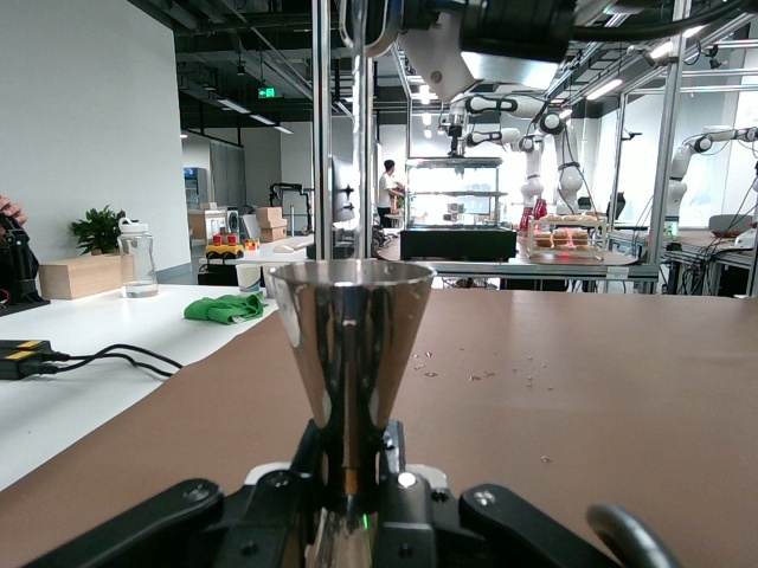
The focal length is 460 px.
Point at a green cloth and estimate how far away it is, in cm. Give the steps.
Position in the image: (230, 308)
Opposite edges: (183, 312), (263, 306)
Apparent span = sqrt((263 - 183)**2 + (312 - 306)**2) = 80 px
True span ~ 17.0 cm
Distance from the camera = focal length * true span / apparent span = 460 * 17.0 / 80 = 97.8 cm
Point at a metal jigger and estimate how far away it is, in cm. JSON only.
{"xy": [351, 312], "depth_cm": 11.4}
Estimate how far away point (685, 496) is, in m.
0.39
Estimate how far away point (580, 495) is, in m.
0.39
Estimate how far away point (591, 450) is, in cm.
45.8
